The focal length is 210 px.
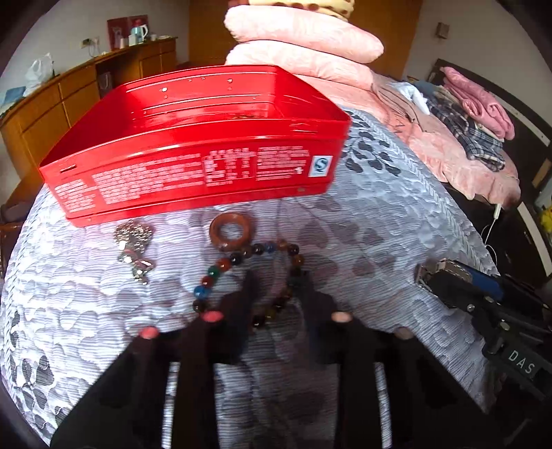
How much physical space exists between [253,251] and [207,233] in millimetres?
36

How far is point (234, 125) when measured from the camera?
11.0cm

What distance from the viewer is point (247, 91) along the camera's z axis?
283 millimetres

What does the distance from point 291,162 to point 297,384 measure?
0.459 ft

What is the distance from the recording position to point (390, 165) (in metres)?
0.234

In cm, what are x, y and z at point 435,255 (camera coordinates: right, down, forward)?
(14.3, 2.6, 15.2)

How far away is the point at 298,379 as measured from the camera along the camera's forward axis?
9.1cm

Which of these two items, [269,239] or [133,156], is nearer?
[133,156]

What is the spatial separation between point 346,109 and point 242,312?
0.397 metres

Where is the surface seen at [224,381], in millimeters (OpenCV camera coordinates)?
(-28, 80, 86)

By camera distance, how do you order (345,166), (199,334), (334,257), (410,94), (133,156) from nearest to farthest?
(199,334) → (133,156) → (334,257) → (345,166) → (410,94)

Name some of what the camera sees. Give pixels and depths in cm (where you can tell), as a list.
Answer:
- silver trinket (135, 247): 12.5 cm
- red tin box (193, 145): 11.3 cm
- brown ring (231, 230)
- multicoloured bead bracelet (219, 270)

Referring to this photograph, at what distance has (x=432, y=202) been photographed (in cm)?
20.1

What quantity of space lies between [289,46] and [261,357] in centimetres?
94.7

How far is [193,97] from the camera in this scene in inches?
10.45

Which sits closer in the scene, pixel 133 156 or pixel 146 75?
pixel 133 156

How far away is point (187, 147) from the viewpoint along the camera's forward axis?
112mm

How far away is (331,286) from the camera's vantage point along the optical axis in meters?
0.128
